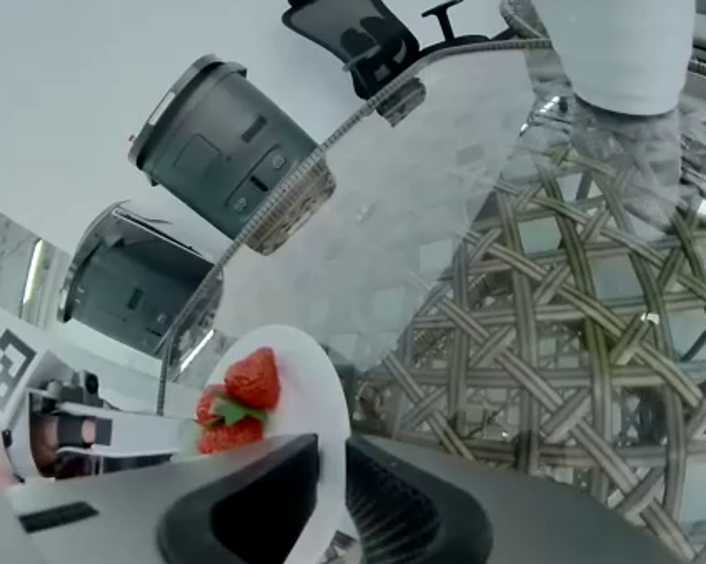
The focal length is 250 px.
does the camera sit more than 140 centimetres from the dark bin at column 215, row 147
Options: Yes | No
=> No
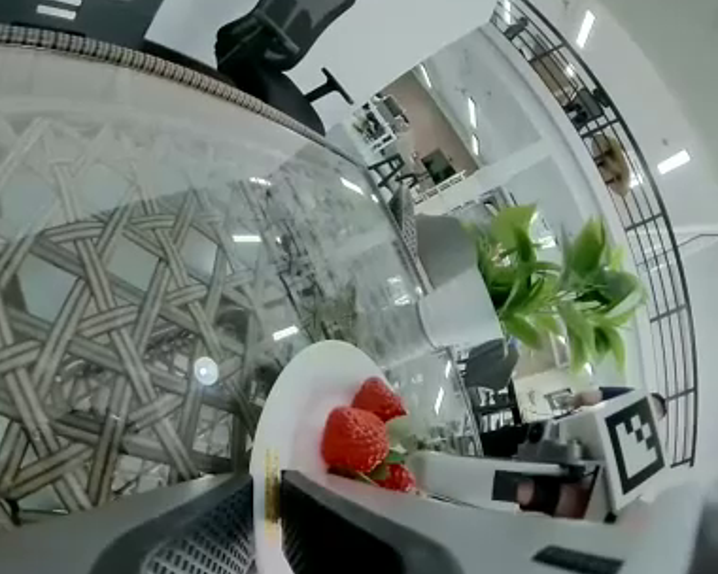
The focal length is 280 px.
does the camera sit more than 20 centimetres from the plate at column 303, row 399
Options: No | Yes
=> No
